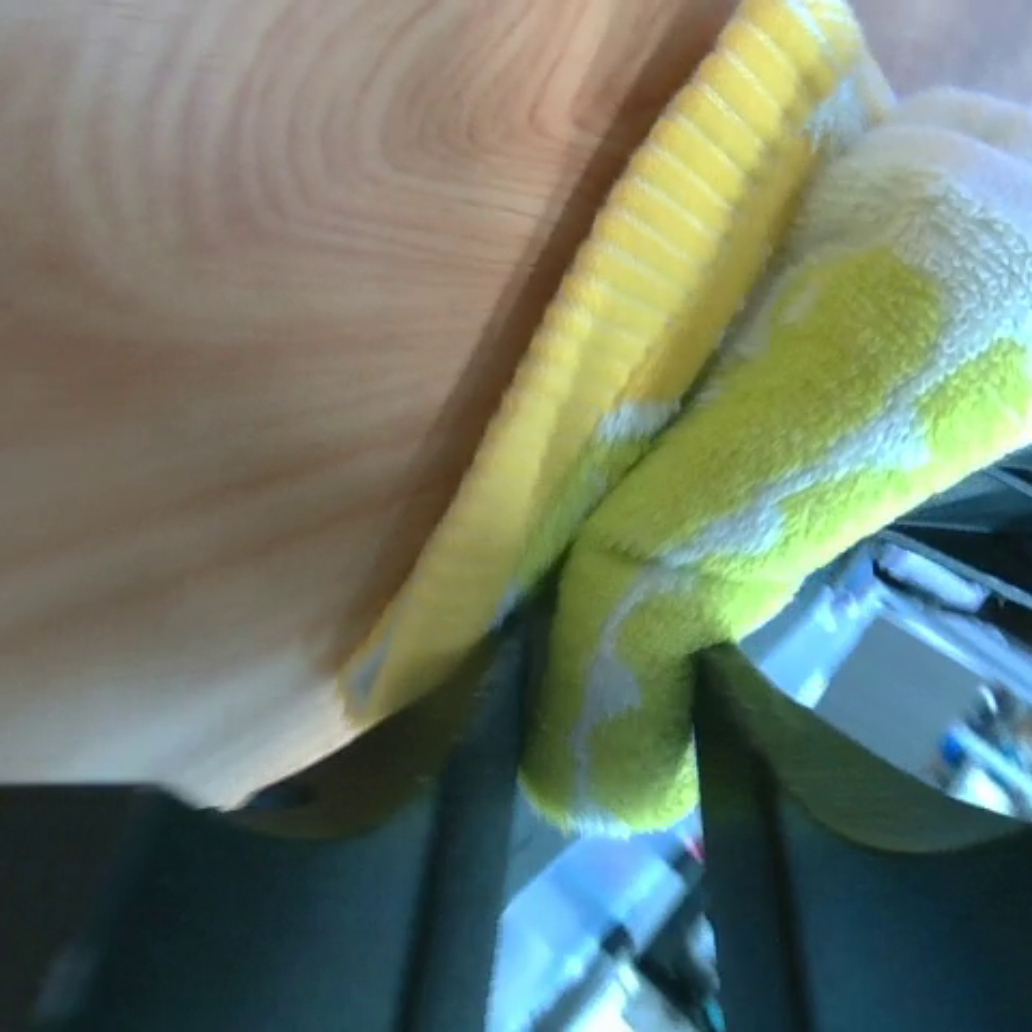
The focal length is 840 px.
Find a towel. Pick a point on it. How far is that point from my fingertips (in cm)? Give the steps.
Where the fingertips would meet: pixel (605, 637), depth ≈ 14.9 cm
Towel: pixel (929, 284), depth ≈ 10.5 cm
Forward = object depth - fingertip depth = 10.5 - 14.9 = -4.4 cm
Right of the fingertips ≈ 4.1 cm
Down from the fingertips ≈ -5.0 cm
Total distance = √(forward² + right² + down²) = √((-4.4)² + 4.1² + (-5.0)²) = 7.8 cm
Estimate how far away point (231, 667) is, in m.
0.110
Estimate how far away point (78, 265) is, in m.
0.064
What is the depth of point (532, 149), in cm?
9.5
